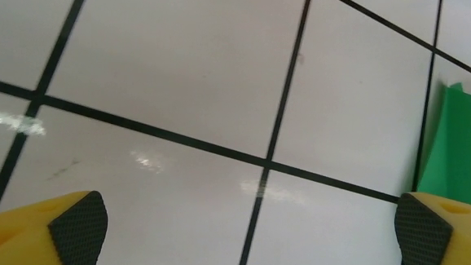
How far do the fingertips need to slide left or right to match up with the green paper near (465, 170)?
13.5cm right

How far is the green paper near (465, 170) beyond where the jaws currently end, along the gripper axis?
8.8cm

